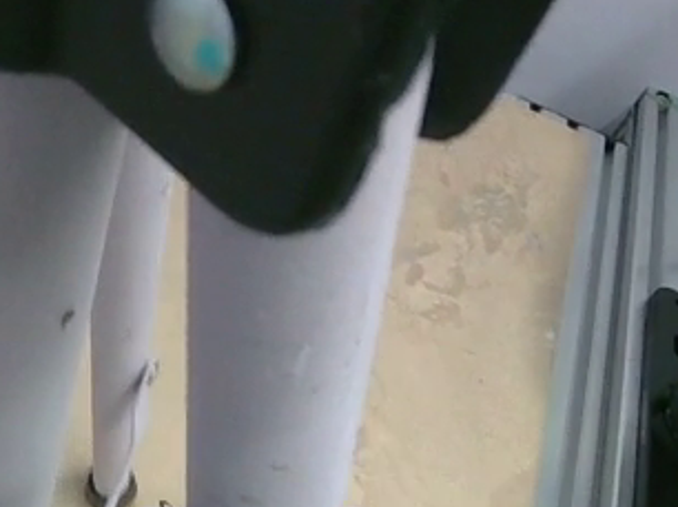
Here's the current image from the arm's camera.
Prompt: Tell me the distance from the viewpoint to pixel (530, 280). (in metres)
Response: Roughly 0.506 metres.

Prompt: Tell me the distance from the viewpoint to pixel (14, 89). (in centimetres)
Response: Its depth is about 7.9 centimetres.

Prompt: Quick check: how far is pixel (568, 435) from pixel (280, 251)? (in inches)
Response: Approximately 16.0 inches.

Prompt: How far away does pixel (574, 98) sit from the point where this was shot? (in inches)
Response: Estimated at 27.7 inches.

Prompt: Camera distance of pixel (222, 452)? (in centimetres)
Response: 7.1 centimetres, roughly.

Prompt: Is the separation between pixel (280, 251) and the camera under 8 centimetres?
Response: yep

